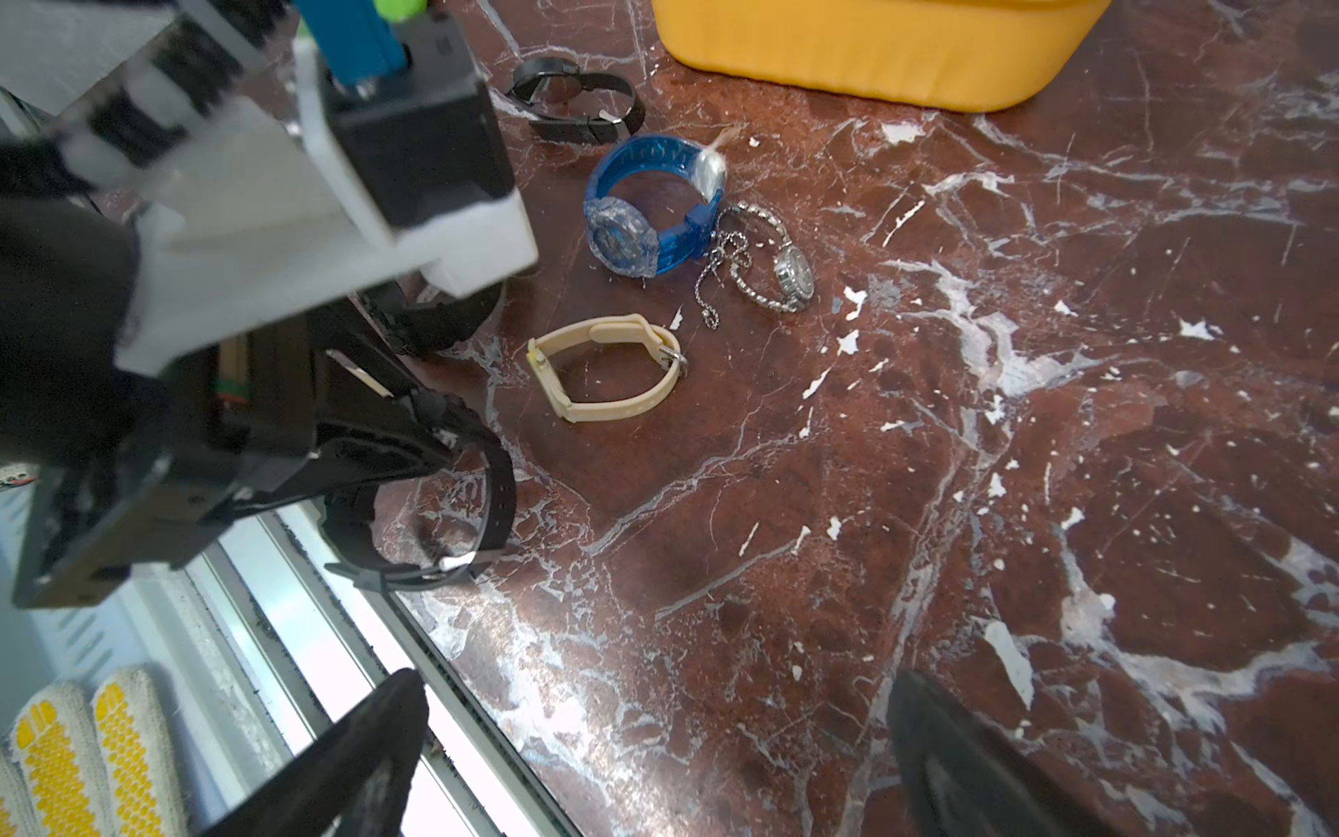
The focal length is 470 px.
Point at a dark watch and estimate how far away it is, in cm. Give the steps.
Location: (546, 79)
Opposite edges: (512, 86), (641, 125)
Span in the image = √((641 - 512)² + (125 - 86)²) = 135 px
Physical span ≈ 7.8 cm
Depth = focal length × physical span / span in the image = 470 × 7.8 / 135 = 27.2 cm
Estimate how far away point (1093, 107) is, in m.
0.24
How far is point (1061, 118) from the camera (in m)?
0.24
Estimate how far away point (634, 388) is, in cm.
23.2
